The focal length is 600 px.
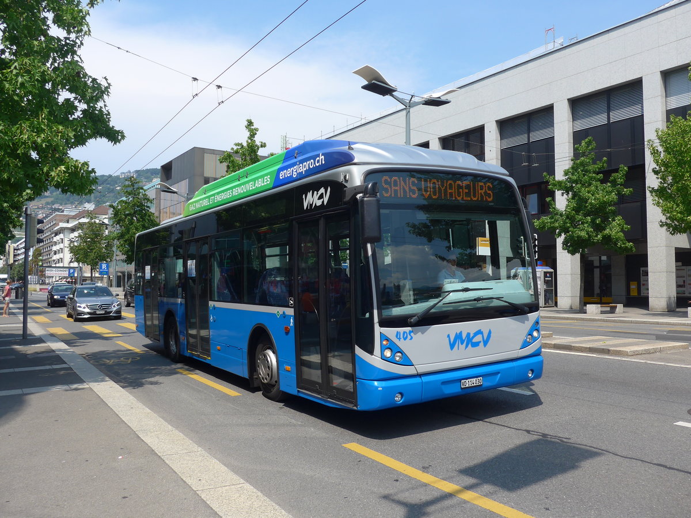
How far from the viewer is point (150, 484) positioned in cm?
488

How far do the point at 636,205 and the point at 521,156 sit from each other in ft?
24.2

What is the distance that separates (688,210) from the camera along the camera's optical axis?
75.4ft

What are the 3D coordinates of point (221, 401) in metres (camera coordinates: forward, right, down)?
(8.16, -1.68, 1.94)

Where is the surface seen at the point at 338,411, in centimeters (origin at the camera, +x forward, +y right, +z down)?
(744, -9, 190)

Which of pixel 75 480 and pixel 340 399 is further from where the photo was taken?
pixel 340 399

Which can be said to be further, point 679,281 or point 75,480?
point 679,281

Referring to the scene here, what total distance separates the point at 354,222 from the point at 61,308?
3780 cm

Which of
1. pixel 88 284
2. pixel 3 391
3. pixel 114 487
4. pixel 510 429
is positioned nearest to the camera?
pixel 114 487

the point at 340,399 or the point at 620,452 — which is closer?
the point at 620,452

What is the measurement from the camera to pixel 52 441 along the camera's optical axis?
6340 mm

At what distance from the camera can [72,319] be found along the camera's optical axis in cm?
2677

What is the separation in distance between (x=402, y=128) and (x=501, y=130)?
7.50 meters

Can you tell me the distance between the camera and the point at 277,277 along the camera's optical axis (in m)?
7.64

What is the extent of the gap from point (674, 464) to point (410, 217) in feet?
10.5

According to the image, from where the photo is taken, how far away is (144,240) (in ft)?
45.8

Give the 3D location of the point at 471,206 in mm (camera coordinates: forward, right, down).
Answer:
(6680, 1403, -587)

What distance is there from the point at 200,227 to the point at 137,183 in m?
36.1

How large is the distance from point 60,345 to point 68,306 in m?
13.6

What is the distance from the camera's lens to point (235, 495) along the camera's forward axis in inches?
180

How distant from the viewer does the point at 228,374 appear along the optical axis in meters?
10.5

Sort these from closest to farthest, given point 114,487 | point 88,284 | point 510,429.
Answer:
point 114,487 → point 510,429 → point 88,284

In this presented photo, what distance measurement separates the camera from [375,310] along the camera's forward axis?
5.87 m
